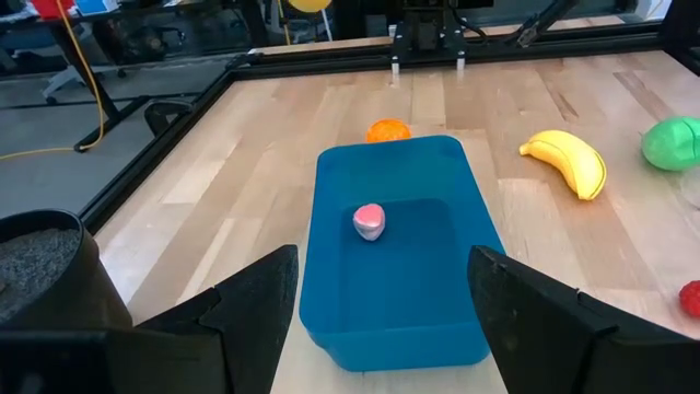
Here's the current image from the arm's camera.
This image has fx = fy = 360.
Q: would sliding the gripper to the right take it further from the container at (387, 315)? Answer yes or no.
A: No.
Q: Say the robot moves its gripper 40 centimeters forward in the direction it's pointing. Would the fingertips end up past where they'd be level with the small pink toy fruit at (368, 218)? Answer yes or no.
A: Yes.
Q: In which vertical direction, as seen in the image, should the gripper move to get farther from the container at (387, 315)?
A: Up.
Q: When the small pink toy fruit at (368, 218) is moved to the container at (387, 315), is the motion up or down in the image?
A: Down.
